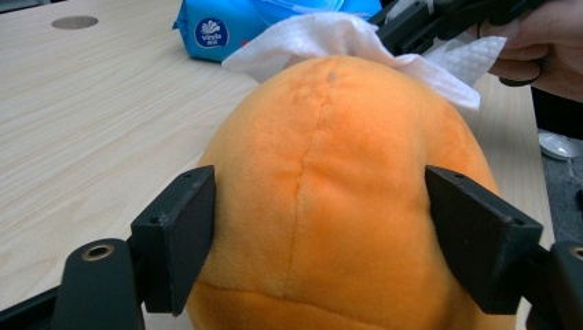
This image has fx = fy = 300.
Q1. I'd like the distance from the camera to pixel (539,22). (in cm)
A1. 14.7

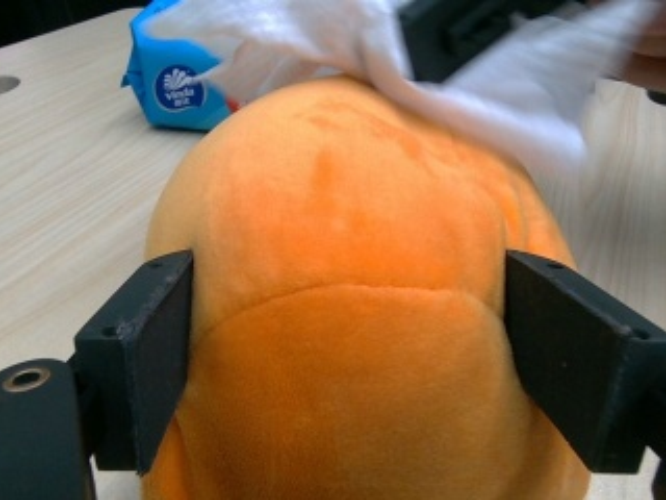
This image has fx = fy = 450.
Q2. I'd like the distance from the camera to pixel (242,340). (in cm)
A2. 7.9

